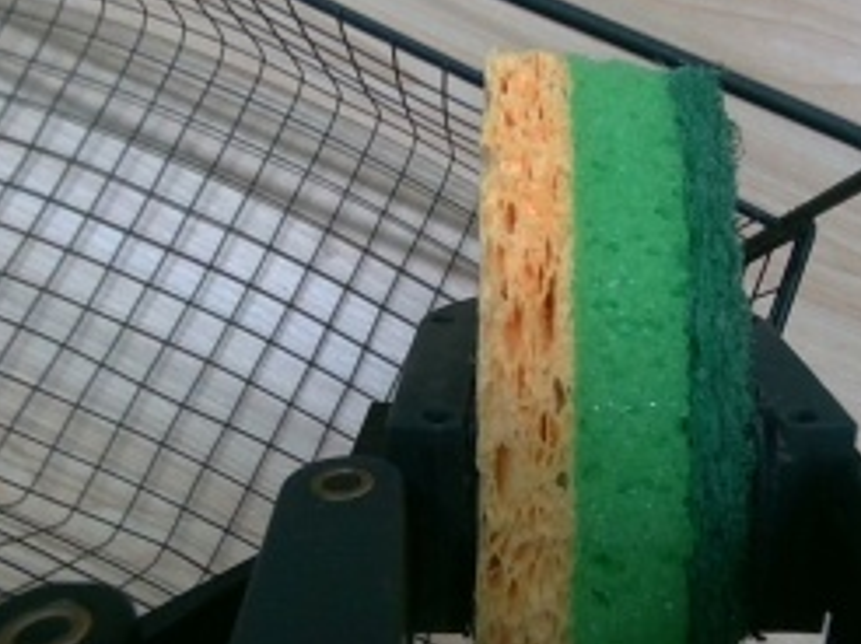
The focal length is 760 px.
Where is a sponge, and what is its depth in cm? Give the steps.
Pixel: (614, 400)
Edges: (481, 390), (747, 390)
Apparent size = 747 − 481 = 266 px
True size ≈ 2.4 cm
Depth = focal length × true size / apparent size = 760 × 2.4 / 266 = 6.9 cm
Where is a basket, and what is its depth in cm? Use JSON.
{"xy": [110, 337], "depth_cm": 21.8}
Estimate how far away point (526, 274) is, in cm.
6.8
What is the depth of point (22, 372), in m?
0.213
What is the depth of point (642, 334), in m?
0.067
